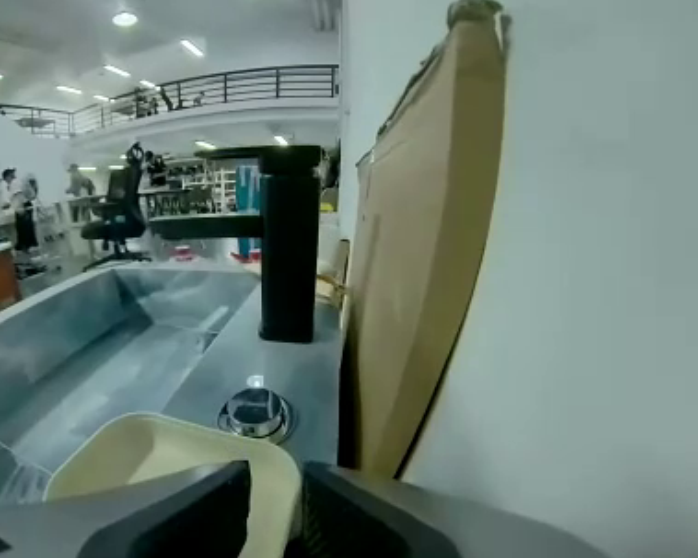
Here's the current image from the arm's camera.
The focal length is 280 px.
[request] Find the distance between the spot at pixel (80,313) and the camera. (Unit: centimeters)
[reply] Approximately 33.9 centimeters.
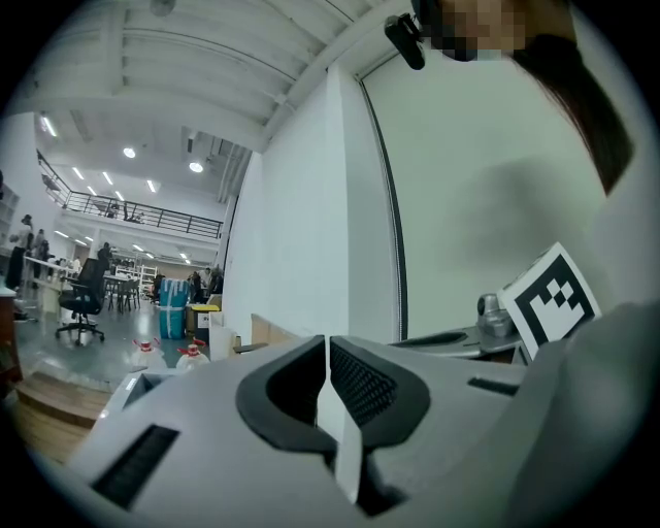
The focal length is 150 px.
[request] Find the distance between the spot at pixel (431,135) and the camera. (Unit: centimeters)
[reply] Approximately 42.1 centimeters.
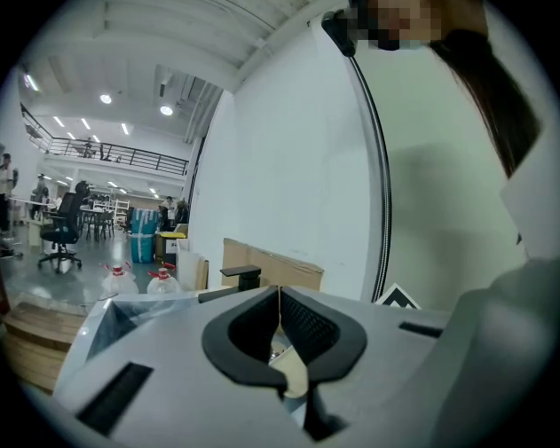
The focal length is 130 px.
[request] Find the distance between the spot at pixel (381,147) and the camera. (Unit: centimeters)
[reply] Approximately 38.4 centimeters.
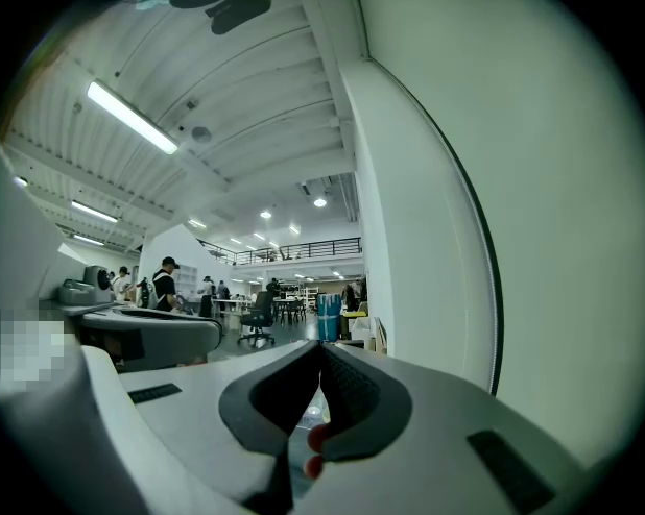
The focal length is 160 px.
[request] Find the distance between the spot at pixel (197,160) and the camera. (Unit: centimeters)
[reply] Approximately 156.4 centimeters.
